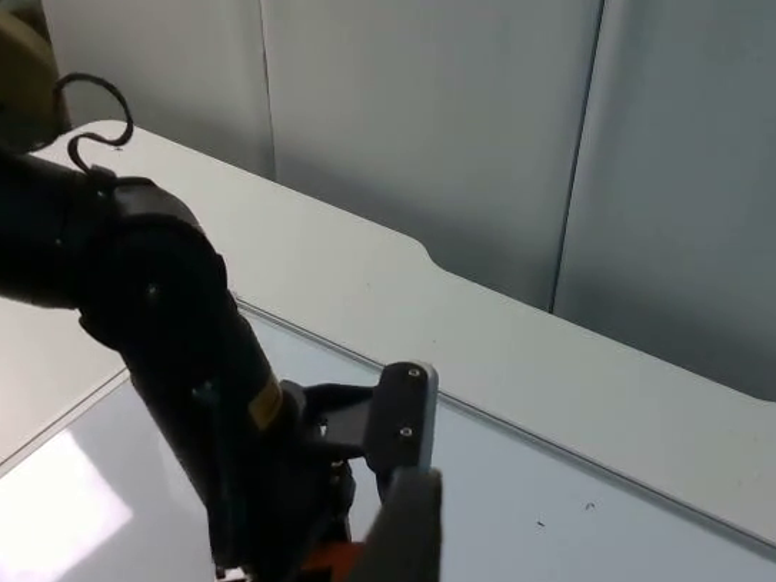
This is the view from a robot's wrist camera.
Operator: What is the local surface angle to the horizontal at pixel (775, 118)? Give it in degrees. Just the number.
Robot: 87
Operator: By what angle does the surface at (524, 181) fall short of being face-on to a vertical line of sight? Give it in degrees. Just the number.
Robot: 87
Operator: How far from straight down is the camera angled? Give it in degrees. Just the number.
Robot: 52
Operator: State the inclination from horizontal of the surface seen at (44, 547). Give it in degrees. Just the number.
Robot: 1
